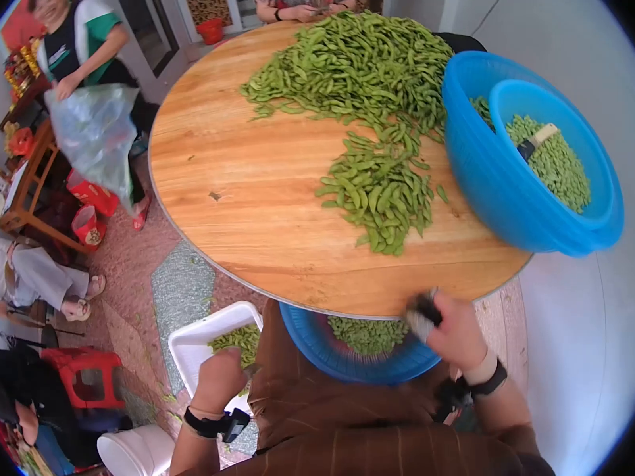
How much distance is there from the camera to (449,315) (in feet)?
0.818

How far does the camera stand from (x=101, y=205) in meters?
1.171

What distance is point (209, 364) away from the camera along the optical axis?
335 mm

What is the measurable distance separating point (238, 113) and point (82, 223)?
155.0cm

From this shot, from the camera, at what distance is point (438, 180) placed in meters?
0.402

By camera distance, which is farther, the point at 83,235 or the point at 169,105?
the point at 83,235

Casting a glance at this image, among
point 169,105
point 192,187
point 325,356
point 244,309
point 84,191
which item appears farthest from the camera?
point 84,191

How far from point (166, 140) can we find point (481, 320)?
1.500m

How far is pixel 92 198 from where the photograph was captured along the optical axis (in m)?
1.090

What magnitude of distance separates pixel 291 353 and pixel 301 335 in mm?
73

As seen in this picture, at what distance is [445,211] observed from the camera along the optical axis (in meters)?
0.380

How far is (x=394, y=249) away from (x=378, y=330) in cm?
29.3

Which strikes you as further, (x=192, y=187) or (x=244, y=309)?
(x=244, y=309)

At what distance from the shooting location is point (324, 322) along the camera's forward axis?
0.590 m

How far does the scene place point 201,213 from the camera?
0.390 m

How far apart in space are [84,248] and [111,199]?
0.474 metres

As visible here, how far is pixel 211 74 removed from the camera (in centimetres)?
56.7

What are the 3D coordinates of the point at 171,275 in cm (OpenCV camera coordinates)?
(-78.5, 20.6, 114.2)

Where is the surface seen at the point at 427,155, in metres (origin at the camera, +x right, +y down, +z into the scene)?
(0.217, -0.159, 0.424)

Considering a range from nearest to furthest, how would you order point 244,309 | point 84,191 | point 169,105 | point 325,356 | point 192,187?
point 192,187 < point 325,356 < point 169,105 < point 244,309 < point 84,191

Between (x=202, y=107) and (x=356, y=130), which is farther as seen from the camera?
(x=202, y=107)

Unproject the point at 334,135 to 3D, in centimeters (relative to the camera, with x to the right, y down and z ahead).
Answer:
(3.3, -19.7, 44.3)

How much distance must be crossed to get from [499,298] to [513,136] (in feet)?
3.736
